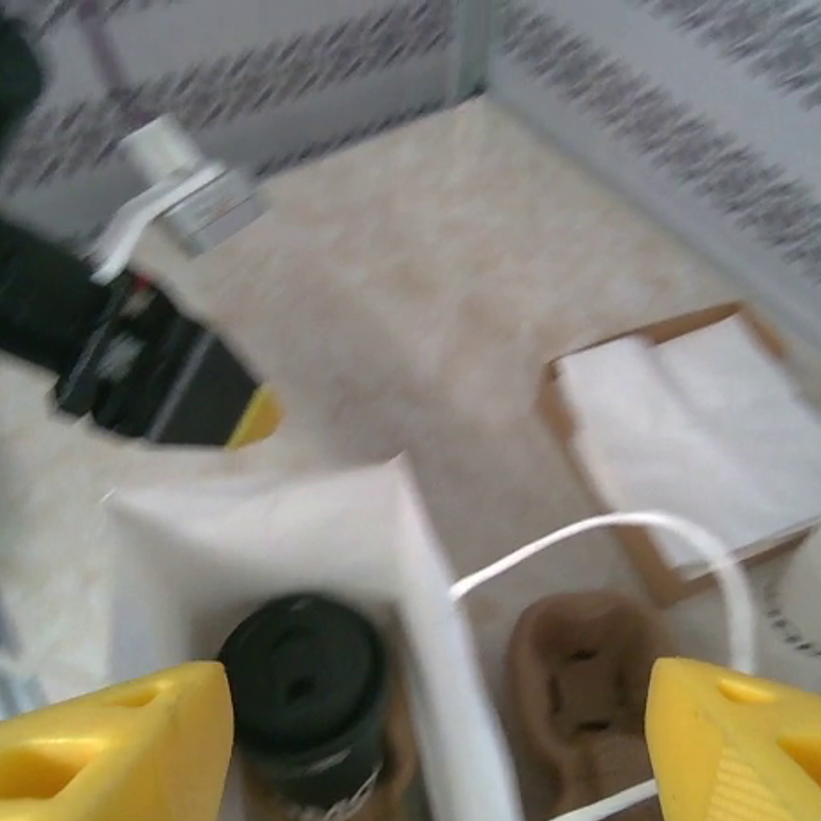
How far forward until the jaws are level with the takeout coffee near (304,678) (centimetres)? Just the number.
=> 17.4
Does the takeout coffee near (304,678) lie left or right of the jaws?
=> left
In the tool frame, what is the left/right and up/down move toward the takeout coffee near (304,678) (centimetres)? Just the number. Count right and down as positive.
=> (-6.2, 17.4)
